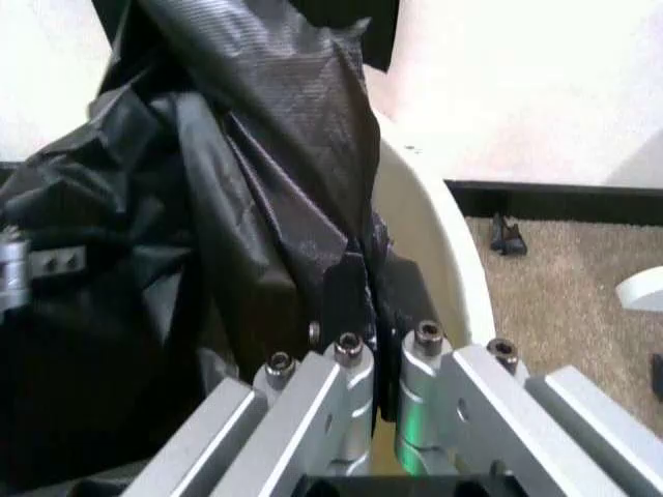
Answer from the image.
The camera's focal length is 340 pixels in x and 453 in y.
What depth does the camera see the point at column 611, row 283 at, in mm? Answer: 450 millimetres
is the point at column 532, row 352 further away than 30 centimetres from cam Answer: yes
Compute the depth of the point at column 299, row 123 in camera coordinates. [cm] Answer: 13.1 centimetres
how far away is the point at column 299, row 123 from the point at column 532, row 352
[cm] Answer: 40.1 centimetres
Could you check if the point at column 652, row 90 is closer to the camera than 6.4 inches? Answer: no
